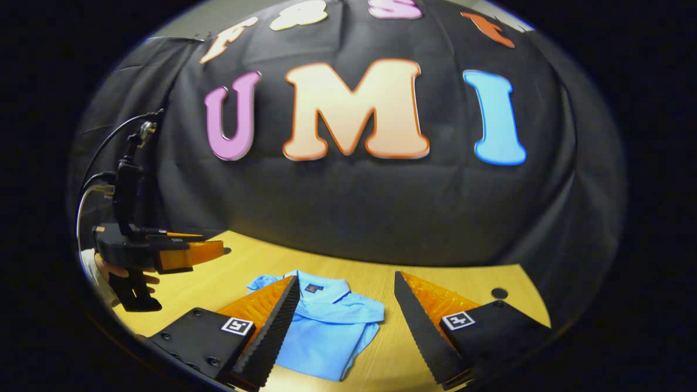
the shirt at pixel (324, 332) or the spot at (347, 278) nearer to camera
Answer:
shirt at pixel (324, 332)
Roughly how far is the spot at (447, 223) from the spot at (235, 163) in the actual scene, in centimeters? Roughly is fine.
Answer:
63
Tell me the distance between the camera and the spot at (266, 86). Use centimeters. Roughly is fine.
Answer:
42
How far away does the spot at (235, 163) sit from the point where this was shot, in centimeters? Roughly is fine.
Answer:
50
is the spot at (449, 253) further away than 100 cm from cam
Answer:
no
How far off is the shirt at pixel (324, 332) from the spot at (300, 196), in centimeters? Roughly is fine.
Answer:
38
If you measured straight from the spot at (274, 205) to the spot at (449, 253) with a ruler, what would you get, in centimeters? Roughly is fine.
Answer:
52
